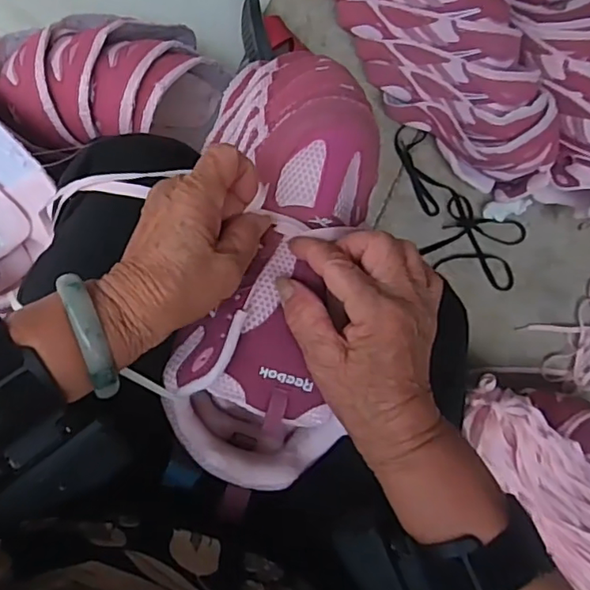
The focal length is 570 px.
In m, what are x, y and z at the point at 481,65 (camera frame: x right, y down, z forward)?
(0.230, -0.288, 0.710)

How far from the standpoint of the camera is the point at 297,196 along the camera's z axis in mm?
359

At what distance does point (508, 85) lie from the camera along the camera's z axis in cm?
72.0

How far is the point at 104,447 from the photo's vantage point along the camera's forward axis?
279mm

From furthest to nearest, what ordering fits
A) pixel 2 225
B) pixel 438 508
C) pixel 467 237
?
pixel 467 237, pixel 2 225, pixel 438 508

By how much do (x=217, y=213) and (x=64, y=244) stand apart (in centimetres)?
13.8

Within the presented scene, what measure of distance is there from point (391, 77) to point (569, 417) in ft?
1.674

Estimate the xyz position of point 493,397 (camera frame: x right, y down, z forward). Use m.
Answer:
(0.224, 0.113, 0.706)

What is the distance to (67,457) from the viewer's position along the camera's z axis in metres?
0.272

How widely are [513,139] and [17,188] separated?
0.593 meters

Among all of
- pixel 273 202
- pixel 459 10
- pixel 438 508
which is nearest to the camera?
pixel 438 508

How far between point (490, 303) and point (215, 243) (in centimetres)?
69.9

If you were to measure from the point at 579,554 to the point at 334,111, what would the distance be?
610 mm

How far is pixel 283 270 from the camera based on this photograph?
0.347 m

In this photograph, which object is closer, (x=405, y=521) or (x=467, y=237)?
(x=405, y=521)

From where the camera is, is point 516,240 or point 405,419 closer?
point 405,419

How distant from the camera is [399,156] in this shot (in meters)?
0.851

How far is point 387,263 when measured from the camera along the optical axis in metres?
0.324

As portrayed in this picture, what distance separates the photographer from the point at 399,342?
30.4 cm

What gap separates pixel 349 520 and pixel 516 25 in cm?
70.1

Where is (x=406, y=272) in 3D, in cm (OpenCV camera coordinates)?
(6.2, -1.4, 33.2)

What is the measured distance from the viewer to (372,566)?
1.075 ft

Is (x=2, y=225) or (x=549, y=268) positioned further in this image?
(x=549, y=268)
